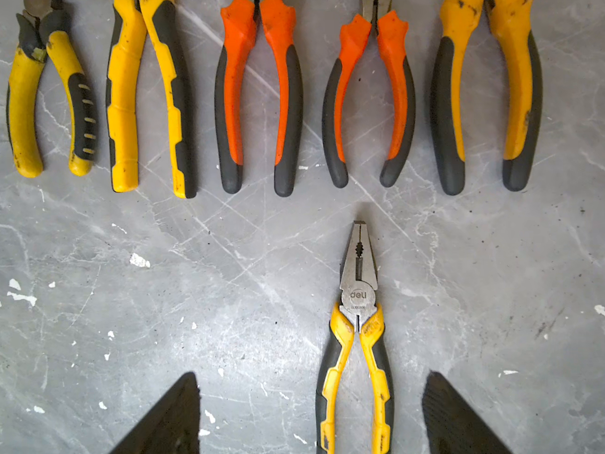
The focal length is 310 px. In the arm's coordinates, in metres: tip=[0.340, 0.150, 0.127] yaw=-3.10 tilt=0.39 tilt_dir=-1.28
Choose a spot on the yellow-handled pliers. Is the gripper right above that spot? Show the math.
Yellow-handled pliers: at (358, 313)
Spot straight below the gripper: (323, 274)
Gap right in the image ≈ 0.023 m
Gap up in the image ≈ -0.019 m
Image right, in the arm's axes = (cos(yaw), sin(yaw)) = (cos(-3.10), sin(-3.10)) = (-0.999, -0.042)
Image up, in the arm's axes = (-sin(yaw), cos(yaw)) = (0.042, -0.999)
Move = gap right · image right + gap up · image up = 0.023 · (-0.999, -0.042) + (-0.019) · (0.042, -0.999) = (-0.024, 0.018) m
Goal = tip + move = (0.340, 0.150) + (-0.024, 0.018) = (0.316, 0.168) m
Length of the move = √((-0.024)² + 0.018²) = 0.030 m
Lined up (within 0.02 m)? 0.030 ≥ 0.02, so no
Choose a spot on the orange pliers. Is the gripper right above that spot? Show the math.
Orange pliers: at (377, 16)
Spot straight below the gripper: (323, 274)
Gap right in the image ≈ 0.029 m
Gap up in the image ≈ 0.147 m
Image right, in the arm's axes = (cos(yaw), sin(yaw)) = (cos(-3.10), sin(-3.10)) = (-0.999, -0.042)
Image up, in the arm's axes = (-sin(yaw), cos(yaw)) = (0.042, -0.999)
Move = gap right · image right + gap up · image up = 0.029 · (-0.999, -0.042) + 0.147 · (0.042, -0.999) = (-0.023, -0.148) m
Goal = tip + move = (0.340, 0.150) + (-0.023, -0.148) = (0.317, 0.002) m
Length of the move = √((-0.023)² + (-0.148)²) = 0.150 m
Lined up (within 0.02 m)? 0.150 ≥ 0.02, so no
